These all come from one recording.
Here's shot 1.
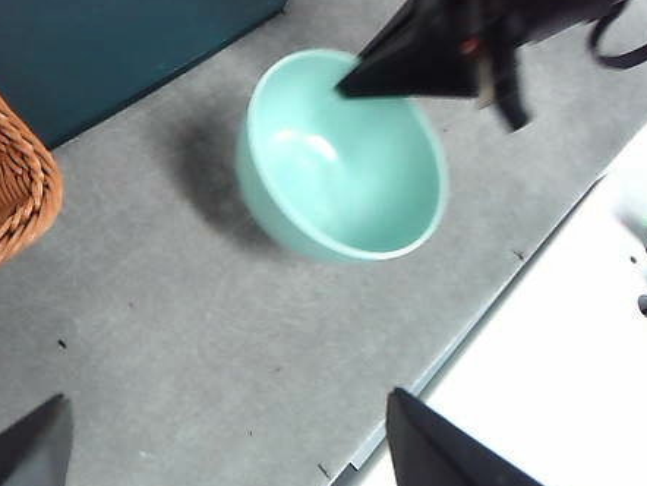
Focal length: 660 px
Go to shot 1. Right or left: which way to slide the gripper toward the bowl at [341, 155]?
right
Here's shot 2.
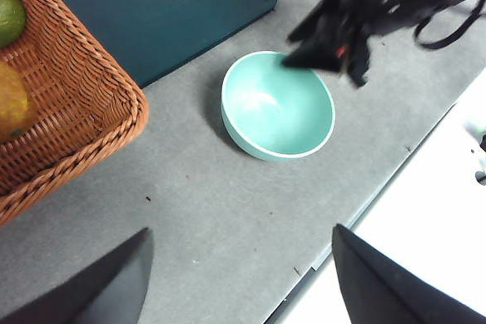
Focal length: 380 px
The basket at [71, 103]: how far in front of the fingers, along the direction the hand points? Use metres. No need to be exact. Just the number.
0.25
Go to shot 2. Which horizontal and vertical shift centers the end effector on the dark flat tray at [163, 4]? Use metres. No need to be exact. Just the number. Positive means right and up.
(-0.10, 0.07)
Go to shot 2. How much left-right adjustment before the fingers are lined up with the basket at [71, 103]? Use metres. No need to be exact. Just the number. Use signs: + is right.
-0.16
